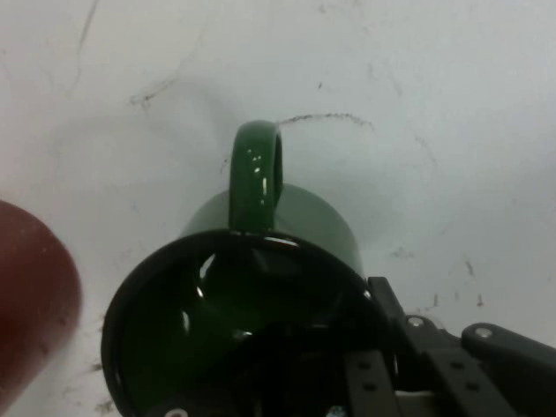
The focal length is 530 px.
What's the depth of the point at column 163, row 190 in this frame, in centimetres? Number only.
23.2
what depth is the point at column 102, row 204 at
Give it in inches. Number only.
9.2
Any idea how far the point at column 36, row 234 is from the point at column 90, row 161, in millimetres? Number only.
38
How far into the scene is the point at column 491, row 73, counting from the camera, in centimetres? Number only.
21.2
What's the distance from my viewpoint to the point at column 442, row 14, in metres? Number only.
0.208
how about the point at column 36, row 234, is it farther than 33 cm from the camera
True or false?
False
